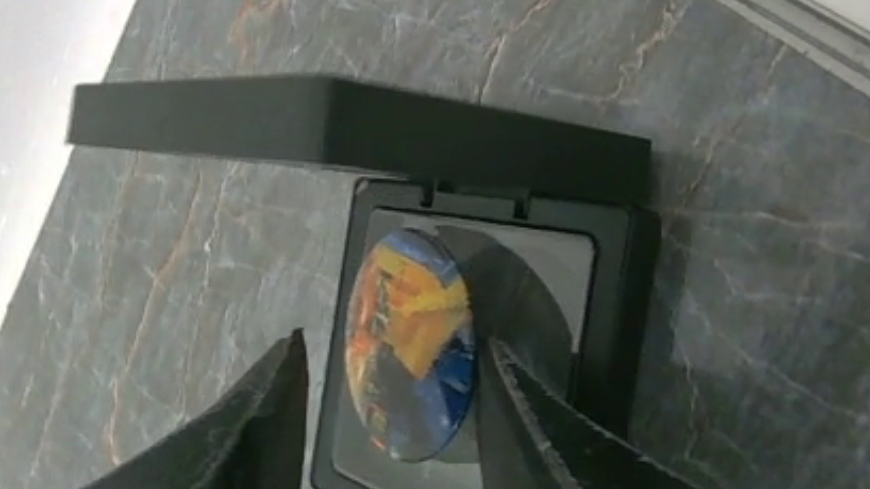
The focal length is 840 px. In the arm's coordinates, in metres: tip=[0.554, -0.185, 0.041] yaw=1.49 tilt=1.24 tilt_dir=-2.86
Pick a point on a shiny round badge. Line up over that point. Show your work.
Shiny round badge: at (409, 326)
Spot straight below the gripper: (391, 360)
Gap right in the picture ≈ 0.006 m
Gap up in the picture ≈ 0.005 m
Picture right, in the arm's axes = (cos(yaw), sin(yaw)) = (cos(1.49), sin(1.49)) = (0.081, 0.997)
Picture up, in the arm's axes = (-sin(yaw), cos(yaw)) = (-0.997, 0.081)
Move = gap right × picture right + gap up × picture up = 0.006 × (0.081, 0.997) + 0.005 × (-0.997, 0.081) = (-0.004, 0.006) m
Target = tip + move = (0.554, -0.185) + (-0.004, 0.006) = (0.550, -0.179) m
Distance to move = √((-0.004)² + 0.006²) = 0.007 m
Lined up before the move (within 0.02 m)? 0.007 < 0.02, so yes
